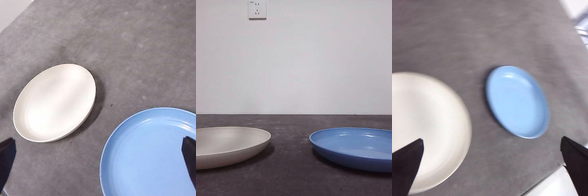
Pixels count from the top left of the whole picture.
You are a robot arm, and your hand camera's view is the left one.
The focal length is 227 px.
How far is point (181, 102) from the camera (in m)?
0.41
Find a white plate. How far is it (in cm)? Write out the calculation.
Pixel: (54, 103)
Edge pixels: (21, 136), (87, 70)
Size in the image = sqrt((87 - 21)^2 + (136 - 70)^2) = 93 px
Physical size: about 19.8 cm
Distance = focal length * physical size / size in the image = 227 * 19.8 / 93 = 48.3 cm
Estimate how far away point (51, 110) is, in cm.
50.8
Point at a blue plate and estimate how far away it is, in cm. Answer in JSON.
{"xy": [163, 164], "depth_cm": 36.3}
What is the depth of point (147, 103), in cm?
43.6
